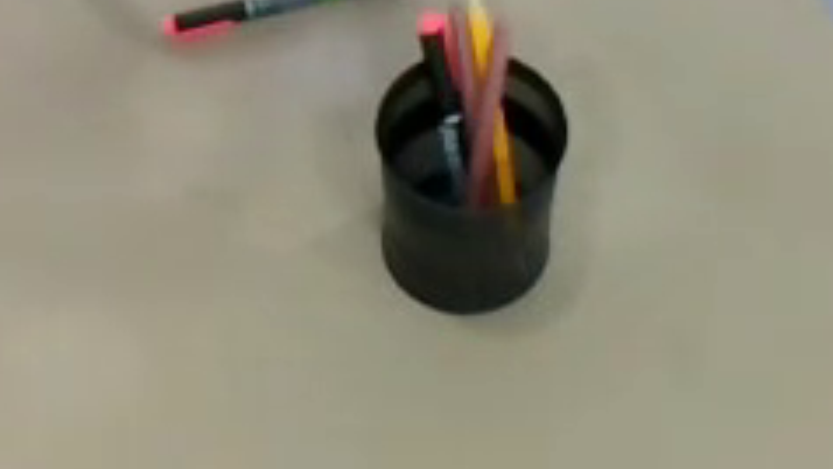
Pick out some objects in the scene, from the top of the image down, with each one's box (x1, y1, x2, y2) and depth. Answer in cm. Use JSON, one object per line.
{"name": "red pencil", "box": [469, 24, 511, 206], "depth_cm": 55.2}
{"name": "black pen holder", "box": [374, 63, 567, 315], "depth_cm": 56.2}

